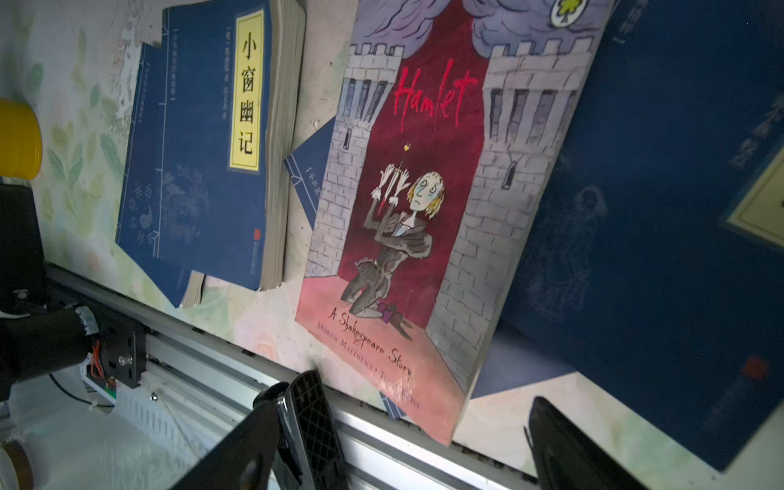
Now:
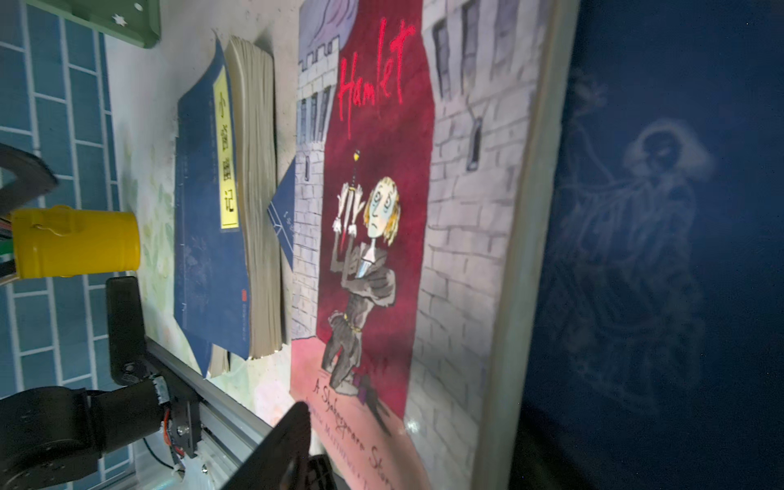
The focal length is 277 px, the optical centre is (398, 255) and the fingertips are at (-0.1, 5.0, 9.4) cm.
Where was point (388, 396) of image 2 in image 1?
[413, 315]
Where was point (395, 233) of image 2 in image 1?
[436, 211]
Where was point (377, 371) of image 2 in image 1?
[403, 300]
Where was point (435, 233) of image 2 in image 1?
[471, 218]
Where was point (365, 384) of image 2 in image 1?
[390, 309]
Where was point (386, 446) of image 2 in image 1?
[406, 347]
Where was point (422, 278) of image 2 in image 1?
[456, 243]
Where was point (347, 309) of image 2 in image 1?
[378, 257]
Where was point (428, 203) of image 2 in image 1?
[468, 198]
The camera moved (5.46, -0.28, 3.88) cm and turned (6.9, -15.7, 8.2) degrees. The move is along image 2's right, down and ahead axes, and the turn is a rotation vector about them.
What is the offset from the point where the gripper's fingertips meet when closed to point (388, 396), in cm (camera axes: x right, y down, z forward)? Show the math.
Same point in image 1: (413, 315)
Lens distortion: small
Corrected for the turn = (413, 315) rotated by (-6.9, 15.7, -8.2) degrees = (506, 347)
Shift in x = 506 - 388 = 118 px
Pixels from centre = 506 - 398 = 108 px
Depth = (focal length * move right - pixels from centre * move ahead) / shift = (277 * 5.46 - 108 * 3.88) / 118 = (1512.42 - 419.04) / 118 = 1093.38 / 118 = 9.3 cm
Right of the camera ≈ -0.3 cm
Down from the camera ≈ 4.4 cm
Offset = (right, down, depth) - fingertips = (-0.3, 4.4, 9.3) - (-0.1, 5.0, 9.4) = (-0.2, -0.6, -0.1) cm
Would the fingertips close on that exact spot? yes
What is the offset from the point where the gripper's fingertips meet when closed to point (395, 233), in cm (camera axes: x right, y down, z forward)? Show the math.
Same point in image 1: (436, 211)
Lens distortion: small
Corrected for the turn = (436, 211) rotated by (-6.9, 15.7, -8.2) degrees = (512, 232)
Shift in x = 512 - 395 = 117 px
Pixels from centre = 512 - 398 = 114 px
Depth = (focal length * move right - pixels from centre * move ahead) / shift = (277 * 5.46 - 114 * 3.88) / 117 = (1512.42 - 442.32) / 117 = 1070.1 / 117 = 9.1 cm
Right of the camera = (x - centre x) * depth / focal length = (395 - 398) * 9.1 / 277 = -0.1 cm
Down from the camera = (y - centre y) * depth / focal length = (233 - 255) * 9.1 / 277 = -0.7 cm
Offset = (right, down, depth) - fingertips = (-0.1, -0.7, 9.1) - (-0.1, 5.0, 9.4) = (0.0, -5.7, -0.3) cm
Would the fingertips close on that exact spot? no
